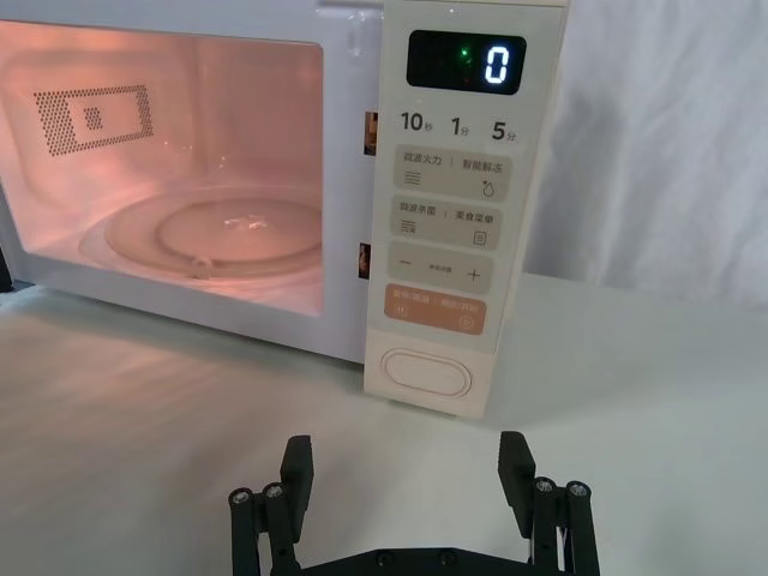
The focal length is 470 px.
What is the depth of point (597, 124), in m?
0.534
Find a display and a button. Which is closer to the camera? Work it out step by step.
Display: pixel (449, 60), depth: about 21.5 cm
Button: pixel (420, 371), depth: about 29.8 cm
Depths: 21.5 < 29.8
Closer: display
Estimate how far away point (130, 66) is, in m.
0.490
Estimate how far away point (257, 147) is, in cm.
59.6
